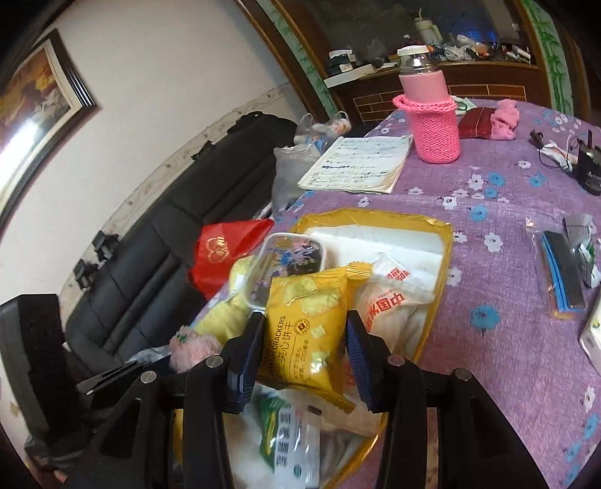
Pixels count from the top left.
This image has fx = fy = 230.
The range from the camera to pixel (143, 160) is 92 centimetres.
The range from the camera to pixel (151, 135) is 92 centimetres.
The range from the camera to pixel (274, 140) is 117 centimetres.
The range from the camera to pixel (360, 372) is 8 centimetres.
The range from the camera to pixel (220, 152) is 104 centimetres.
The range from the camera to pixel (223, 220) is 103 centimetres.
